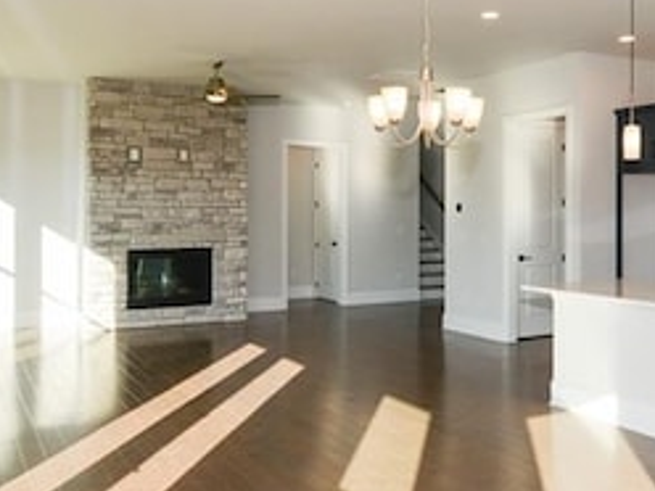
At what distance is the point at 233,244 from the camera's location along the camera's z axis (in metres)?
10.6

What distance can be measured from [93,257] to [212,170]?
1.77 m

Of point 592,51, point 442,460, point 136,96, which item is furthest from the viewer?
point 136,96

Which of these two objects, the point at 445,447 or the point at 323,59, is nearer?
the point at 445,447

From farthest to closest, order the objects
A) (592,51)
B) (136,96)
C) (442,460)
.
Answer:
(136,96)
(592,51)
(442,460)

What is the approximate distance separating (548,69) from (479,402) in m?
3.61

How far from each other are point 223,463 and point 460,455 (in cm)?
133

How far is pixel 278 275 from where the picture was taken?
1145 cm

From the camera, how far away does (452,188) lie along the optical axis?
926cm

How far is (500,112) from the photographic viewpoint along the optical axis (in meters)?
8.58

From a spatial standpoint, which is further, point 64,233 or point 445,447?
point 64,233

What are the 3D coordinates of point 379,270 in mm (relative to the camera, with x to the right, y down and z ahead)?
(782, 361, 12068)

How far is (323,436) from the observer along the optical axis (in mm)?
5162

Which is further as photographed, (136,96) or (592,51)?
(136,96)

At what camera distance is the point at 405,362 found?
24.6ft

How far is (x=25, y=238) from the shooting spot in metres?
10.0

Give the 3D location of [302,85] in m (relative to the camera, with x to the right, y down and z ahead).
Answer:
(-0.27, -1.87, 9.76)

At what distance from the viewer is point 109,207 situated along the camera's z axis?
9.92m

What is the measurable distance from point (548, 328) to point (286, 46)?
13.1 feet

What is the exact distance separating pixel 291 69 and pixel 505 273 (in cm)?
308

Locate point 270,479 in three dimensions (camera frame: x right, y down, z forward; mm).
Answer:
(-283, 1221, 4394)

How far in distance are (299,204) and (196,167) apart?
2668 mm

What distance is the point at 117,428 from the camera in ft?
17.9
